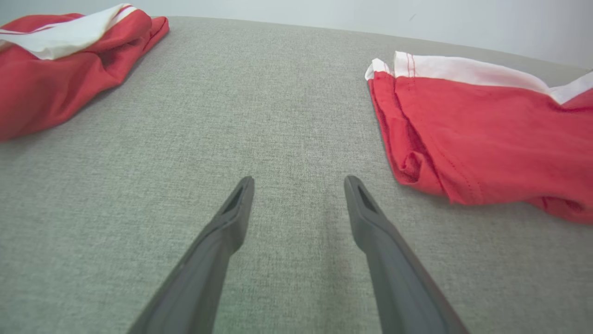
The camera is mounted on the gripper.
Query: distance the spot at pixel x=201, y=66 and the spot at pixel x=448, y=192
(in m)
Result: About 0.237 m
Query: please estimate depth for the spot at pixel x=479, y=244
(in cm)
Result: About 13.2 cm
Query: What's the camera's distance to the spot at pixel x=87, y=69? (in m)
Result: About 0.170 m
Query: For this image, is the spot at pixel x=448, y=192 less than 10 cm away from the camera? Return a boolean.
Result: False
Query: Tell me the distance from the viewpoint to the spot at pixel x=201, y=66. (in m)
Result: About 0.221 m
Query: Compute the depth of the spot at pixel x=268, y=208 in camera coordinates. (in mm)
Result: About 132 mm
